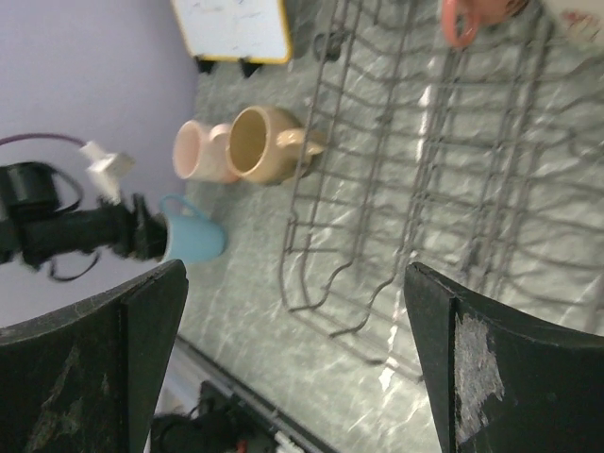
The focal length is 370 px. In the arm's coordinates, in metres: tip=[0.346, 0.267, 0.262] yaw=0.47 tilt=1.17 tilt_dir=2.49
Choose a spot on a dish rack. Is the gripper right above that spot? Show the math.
Dish rack: at (460, 165)
Where the gripper would land: (510, 262)
Gap right in the image ≈ -0.040 m
Gap up in the image ≈ 0.093 m
Image right, in the arm's axes = (cos(yaw), sin(yaw)) = (cos(0.47), sin(0.47)) = (0.892, 0.453)
Image up, in the arm's axes = (-sin(yaw), cos(yaw)) = (-0.453, 0.892)
Move = gap right × image right + gap up × image up = -0.040 × (0.892, 0.453) + 0.093 × (-0.453, 0.892) = (-0.078, 0.065) m
New position = tip + move = (0.346, 0.267) + (-0.078, 0.065) = (0.268, 0.332) m
Distance to move = √((-0.078)² + 0.065²) = 0.102 m
Lined up (within 0.02 m)? 0.102 ≥ 0.02, so no
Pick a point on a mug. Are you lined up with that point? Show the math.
Mug: at (250, 145)
Where the gripper would land: (510, 262)
Gap right in the image ≈ -0.294 m
Gap up in the image ≈ 0.155 m
Image right, in the arm's axes = (cos(yaw), sin(yaw)) = (cos(0.47), sin(0.47)) = (0.892, 0.453)
Image up, in the arm's axes = (-sin(yaw), cos(yaw)) = (-0.453, 0.892)
Move = gap right × image right + gap up × image up = -0.294 × (0.892, 0.453) + 0.155 × (-0.453, 0.892) = (-0.332, 0.005) m
New position = tip + move = (0.346, 0.267) + (-0.332, 0.005) = (0.014, 0.272) m
Distance to move = √((-0.332)² + 0.005²) = 0.332 m
Lined up (within 0.02 m)? 0.332 ≥ 0.02, so no
